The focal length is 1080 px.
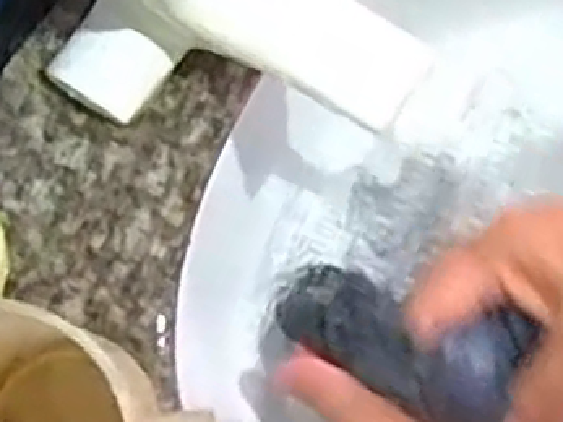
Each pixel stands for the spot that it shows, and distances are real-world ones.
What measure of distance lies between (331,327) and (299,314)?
27 millimetres

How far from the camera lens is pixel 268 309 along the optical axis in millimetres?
551

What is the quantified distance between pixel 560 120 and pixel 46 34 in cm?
27.7

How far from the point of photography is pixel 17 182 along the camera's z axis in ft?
1.482

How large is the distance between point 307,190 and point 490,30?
0.432ft

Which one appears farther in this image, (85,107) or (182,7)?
(85,107)

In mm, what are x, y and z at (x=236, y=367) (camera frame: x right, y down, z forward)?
(-22, 76, 537)

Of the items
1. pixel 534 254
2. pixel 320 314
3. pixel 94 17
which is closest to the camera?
pixel 534 254

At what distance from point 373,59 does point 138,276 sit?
13.1 centimetres

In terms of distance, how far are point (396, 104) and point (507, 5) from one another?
20.5 cm

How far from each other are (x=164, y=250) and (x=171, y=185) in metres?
0.027

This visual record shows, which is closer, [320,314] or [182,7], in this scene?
[182,7]

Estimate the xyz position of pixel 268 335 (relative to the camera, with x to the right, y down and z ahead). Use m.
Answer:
(-0.006, 0.062, 0.550)

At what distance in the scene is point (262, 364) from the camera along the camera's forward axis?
0.545 metres

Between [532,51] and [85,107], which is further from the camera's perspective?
[532,51]

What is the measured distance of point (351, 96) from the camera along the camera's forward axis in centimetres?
39.6

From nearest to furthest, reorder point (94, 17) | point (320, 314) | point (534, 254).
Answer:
point (534, 254) < point (94, 17) < point (320, 314)

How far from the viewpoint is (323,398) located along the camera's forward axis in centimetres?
46.1

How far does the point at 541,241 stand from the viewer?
14.72 inches

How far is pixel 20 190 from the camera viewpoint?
1.480 ft

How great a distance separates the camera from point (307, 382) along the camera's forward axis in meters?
0.470

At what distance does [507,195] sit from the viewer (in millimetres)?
568

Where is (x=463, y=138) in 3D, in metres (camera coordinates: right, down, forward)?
(0.099, -0.039, 0.583)
